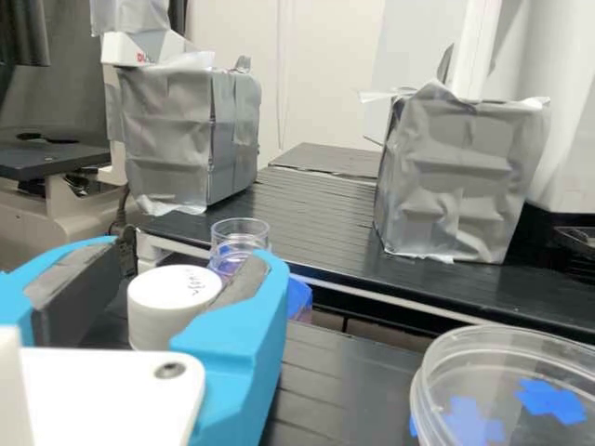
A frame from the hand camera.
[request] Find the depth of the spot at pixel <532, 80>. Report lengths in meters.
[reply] Roughly 0.310 meters.
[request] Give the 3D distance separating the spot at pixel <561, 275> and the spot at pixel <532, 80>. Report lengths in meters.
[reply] Roughly 0.147 meters.
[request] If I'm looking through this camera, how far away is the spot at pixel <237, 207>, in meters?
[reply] Roughly 0.373 meters.
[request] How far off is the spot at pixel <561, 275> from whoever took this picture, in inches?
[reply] Roughly 11.5 inches.
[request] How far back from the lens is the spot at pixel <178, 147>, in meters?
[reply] Roughly 0.346 meters.
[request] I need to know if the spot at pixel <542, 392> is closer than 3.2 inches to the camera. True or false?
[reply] False.
